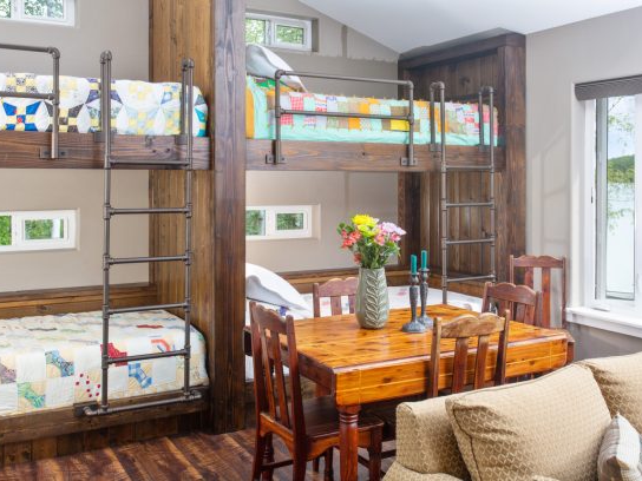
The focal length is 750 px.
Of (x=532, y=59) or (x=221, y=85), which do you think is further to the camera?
(x=532, y=59)

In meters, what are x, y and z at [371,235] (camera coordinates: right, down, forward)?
(0.22, -0.02, 3.27)

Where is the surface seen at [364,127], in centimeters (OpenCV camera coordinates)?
(26, -68, 453)

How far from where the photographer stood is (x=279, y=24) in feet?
18.6

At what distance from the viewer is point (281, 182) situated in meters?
5.58

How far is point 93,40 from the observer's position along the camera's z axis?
16.0 ft

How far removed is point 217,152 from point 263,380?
1.38 metres

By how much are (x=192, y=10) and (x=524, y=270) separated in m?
2.80

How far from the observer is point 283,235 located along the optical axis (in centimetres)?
568

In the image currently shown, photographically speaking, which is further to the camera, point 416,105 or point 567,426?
point 416,105

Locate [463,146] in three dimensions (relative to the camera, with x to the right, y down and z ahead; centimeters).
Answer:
(95, -62, 497)

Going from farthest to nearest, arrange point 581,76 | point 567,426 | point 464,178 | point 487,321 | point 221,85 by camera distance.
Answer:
1. point 464,178
2. point 581,76
3. point 221,85
4. point 487,321
5. point 567,426

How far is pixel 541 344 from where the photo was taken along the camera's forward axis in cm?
330

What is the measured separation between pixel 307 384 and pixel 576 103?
2.51 meters

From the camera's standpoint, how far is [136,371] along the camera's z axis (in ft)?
12.9

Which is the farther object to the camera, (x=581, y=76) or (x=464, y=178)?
(x=464, y=178)

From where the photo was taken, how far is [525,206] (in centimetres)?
525

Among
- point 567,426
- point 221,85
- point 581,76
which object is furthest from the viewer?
point 581,76

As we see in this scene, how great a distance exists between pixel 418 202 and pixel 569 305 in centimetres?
165

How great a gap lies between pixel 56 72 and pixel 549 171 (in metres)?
3.21

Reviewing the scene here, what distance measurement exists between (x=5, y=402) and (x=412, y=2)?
11.7 ft

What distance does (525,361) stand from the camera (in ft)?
10.7

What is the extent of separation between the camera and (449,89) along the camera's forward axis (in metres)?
5.79
